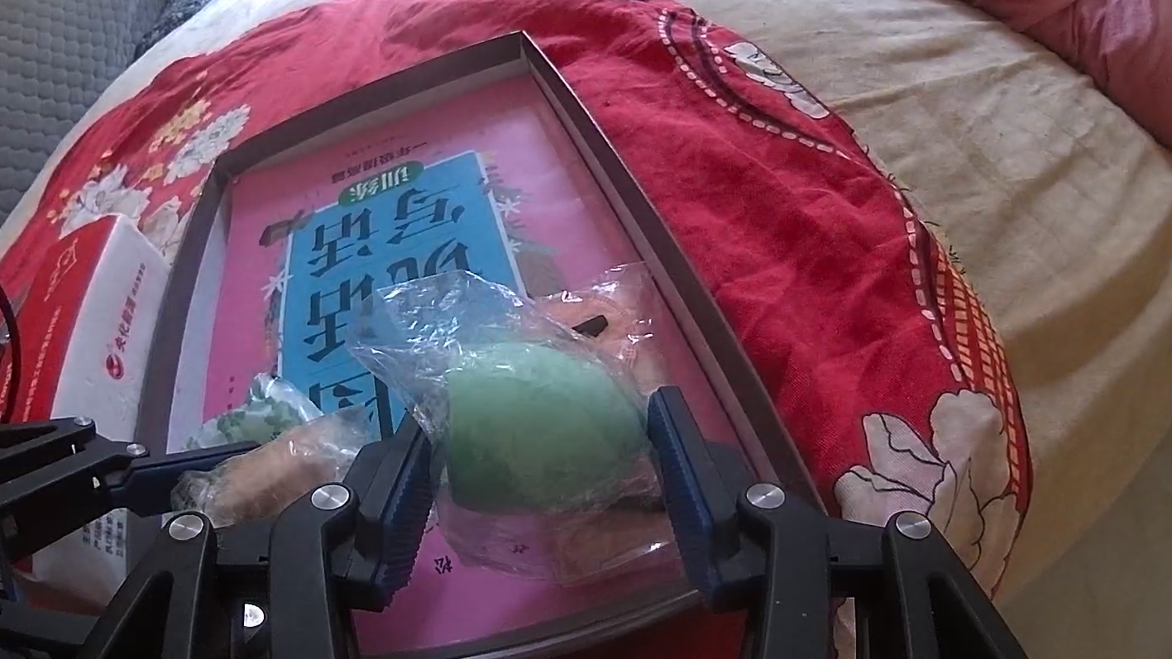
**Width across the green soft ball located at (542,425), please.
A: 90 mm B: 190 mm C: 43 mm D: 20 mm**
C

